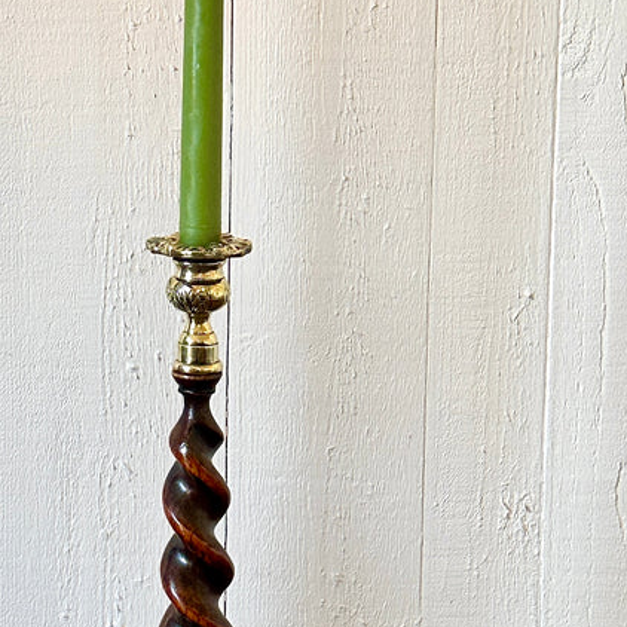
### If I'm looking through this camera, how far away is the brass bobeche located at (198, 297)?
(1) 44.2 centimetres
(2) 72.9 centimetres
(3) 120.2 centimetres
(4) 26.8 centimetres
(3) 120.2 centimetres

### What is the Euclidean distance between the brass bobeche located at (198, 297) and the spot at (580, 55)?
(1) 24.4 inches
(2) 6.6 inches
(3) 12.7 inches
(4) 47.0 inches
(3) 12.7 inches

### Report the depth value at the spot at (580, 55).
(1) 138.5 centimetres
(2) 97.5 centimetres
(1) 138.5 centimetres

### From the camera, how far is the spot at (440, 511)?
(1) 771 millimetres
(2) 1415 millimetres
(2) 1415 millimetres

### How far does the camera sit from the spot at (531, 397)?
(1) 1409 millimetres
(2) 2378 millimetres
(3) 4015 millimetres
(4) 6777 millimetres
(1) 1409 millimetres

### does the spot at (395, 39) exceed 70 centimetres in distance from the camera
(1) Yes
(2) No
(1) Yes

